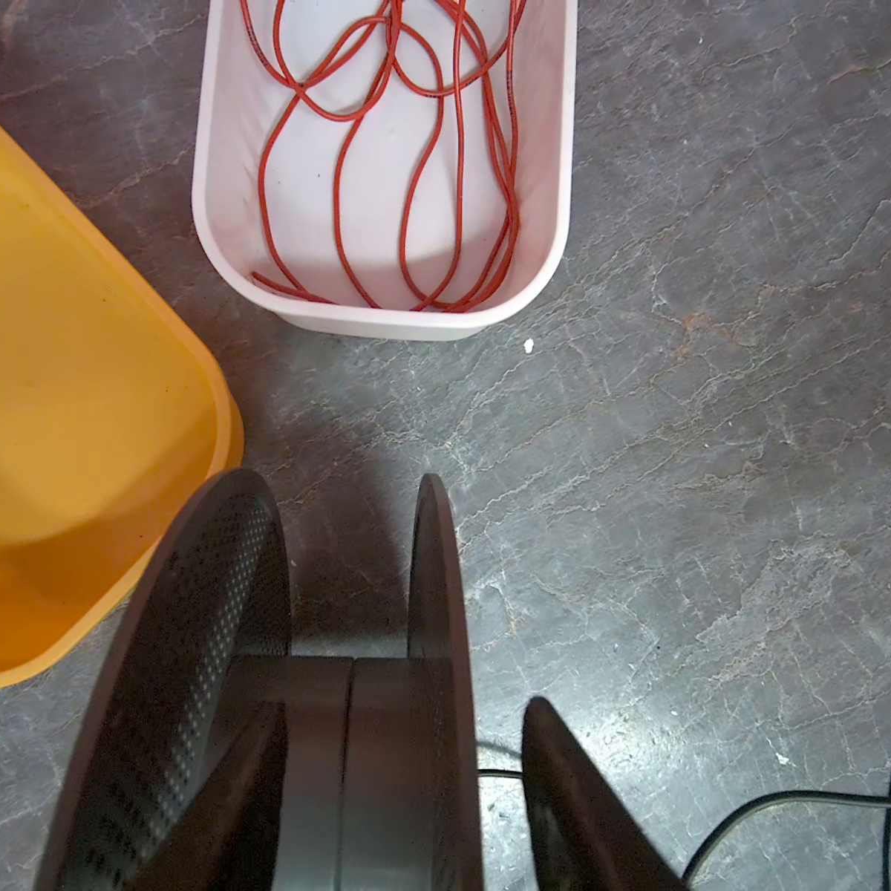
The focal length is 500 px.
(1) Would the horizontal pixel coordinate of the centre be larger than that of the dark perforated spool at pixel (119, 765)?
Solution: yes
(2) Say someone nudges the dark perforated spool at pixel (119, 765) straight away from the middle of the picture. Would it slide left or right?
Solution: left
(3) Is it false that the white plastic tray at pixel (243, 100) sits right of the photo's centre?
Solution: yes
